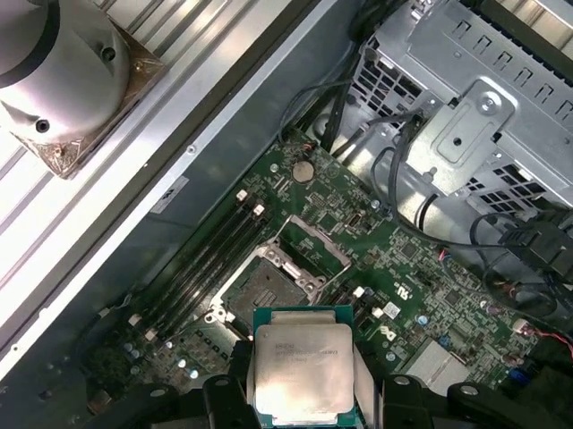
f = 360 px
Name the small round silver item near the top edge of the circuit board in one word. Battery
Please compute the straight-line distance between the green board at column 403, row 269 and point column 39, row 308. 27.9cm
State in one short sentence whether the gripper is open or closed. The gripper is closed on the item it is holding.
Which has the larger depth value, point column 410, row 248 or point column 277, row 82? point column 410, row 248
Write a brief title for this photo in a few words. Robot gripper working inside a computer
